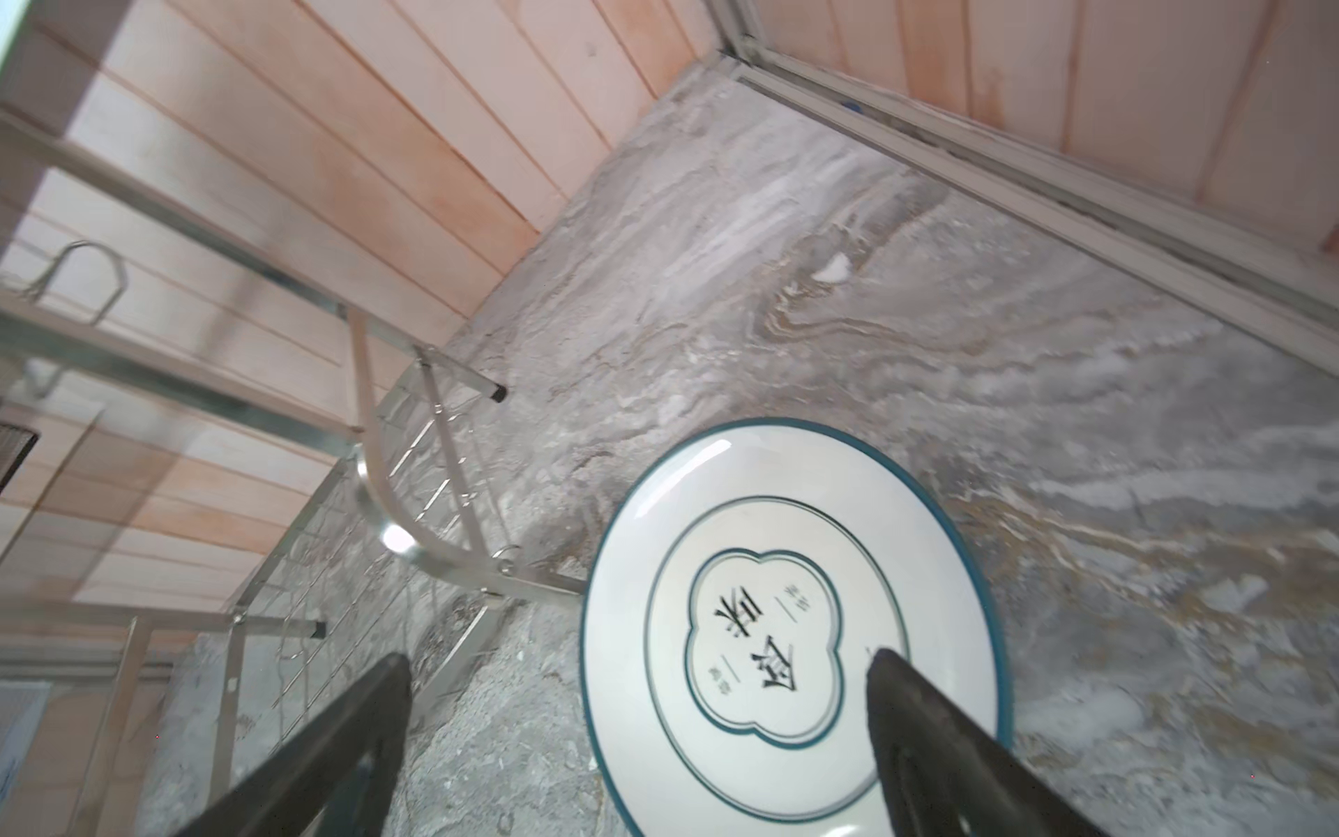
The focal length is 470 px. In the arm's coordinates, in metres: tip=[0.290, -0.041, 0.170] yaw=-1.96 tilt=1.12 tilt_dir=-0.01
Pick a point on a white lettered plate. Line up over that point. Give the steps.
White lettered plate: at (778, 559)
Going straight down, the gripper lands at: (847, 684)
Gap right in the image ≈ -0.021 m
Gap up in the image ≈ 0.052 m
Image right, in the arm's axes = (cos(yaw), sin(yaw)) = (cos(-1.96), sin(-1.96)) = (-0.379, -0.925)
Image up, in the arm's axes = (-sin(yaw), cos(yaw)) = (0.925, -0.379)
Move = gap right · image right + gap up · image up = -0.021 · (-0.379, -0.925) + 0.052 · (0.925, -0.379) = (0.056, 0.000) m
New position = tip + move = (0.290, -0.041) + (0.056, 0.000) = (0.346, -0.041) m
Distance to move = √(0.056² + 0.000²) = 0.056 m
Lined up before moving (within 0.02 m)? 0.056 ≥ 0.02, so no
